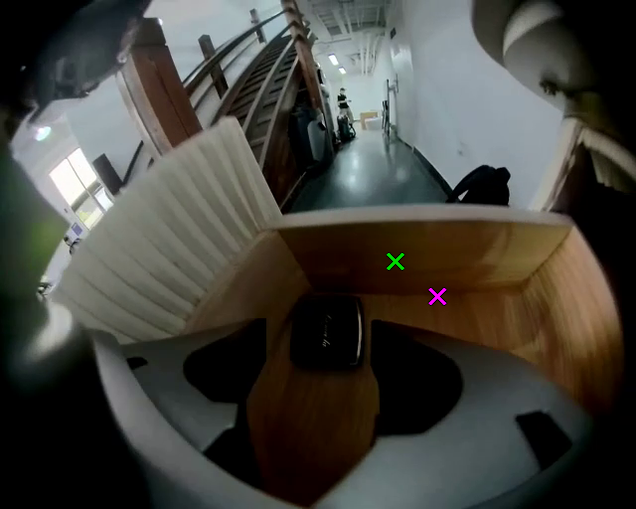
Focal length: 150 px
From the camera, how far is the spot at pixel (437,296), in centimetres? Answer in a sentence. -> The range from the camera to the spot at pixel (437,296) is 13.0 centimetres.
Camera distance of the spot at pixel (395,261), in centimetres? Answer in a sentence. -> The range from the camera to the spot at pixel (395,261) is 11.7 centimetres.
